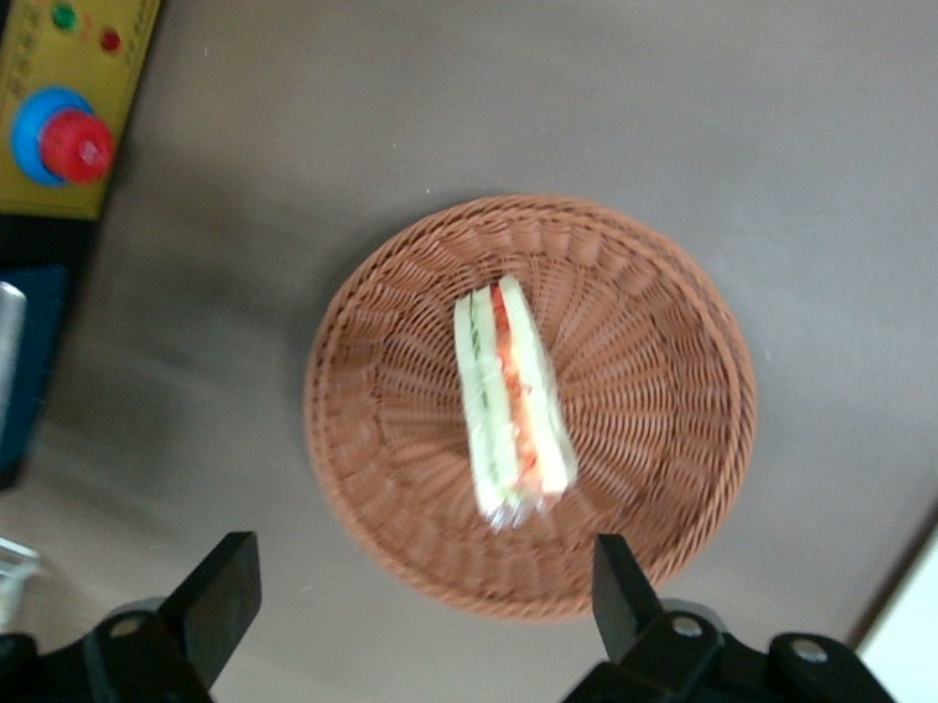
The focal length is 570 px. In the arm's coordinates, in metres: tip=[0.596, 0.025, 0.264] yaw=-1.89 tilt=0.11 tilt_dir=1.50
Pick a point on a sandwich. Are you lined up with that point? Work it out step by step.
Sandwich: at (509, 403)
Where the gripper would land: (482, 389)
Offset right in the image ≈ 0.016 m
Offset up in the image ≈ -0.005 m
Image right, in the arm's axes = (cos(yaw), sin(yaw)) = (cos(-1.89), sin(-1.89)) = (-0.314, -0.949)
Image up, in the arm's axes = (-sin(yaw), cos(yaw)) = (0.949, -0.314)
Move = offset right · image right + offset up · image up = 0.016 · (-0.314, -0.949) + (-0.005) · (0.949, -0.314) = (-0.010, -0.014) m
New position = tip + move = (0.596, 0.025) + (-0.010, -0.014) = (0.586, 0.011) m
Distance to move = √((-0.010)² + (-0.014)²) = 0.017 m
Lined up (within 0.02 m)? 0.017 < 0.02, so yes
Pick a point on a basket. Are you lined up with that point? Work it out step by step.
Basket: at (660, 368)
Where the gripper would land: (482, 389)
Offset right in the image ≈ 0.119 m
Offset up in the image ≈ -0.001 m
Image right, in the arm's axes = (cos(yaw), sin(yaw)) = (cos(-1.89), sin(-1.89)) = (-0.314, -0.949)
Image up, in the arm's axes = (-sin(yaw), cos(yaw)) = (0.949, -0.314)
Move = offset right · image right + offset up · image up = 0.119 · (-0.314, -0.949) + (-0.001) · (0.949, -0.314) = (-0.038, -0.113) m
New position = tip + move = (0.596, 0.025) + (-0.038, -0.113) = (0.558, -0.088) m
Distance to move = √((-0.038)² + (-0.113)²) = 0.119 m
Lined up (within 0.02 m)? 0.119 ≥ 0.02, so no
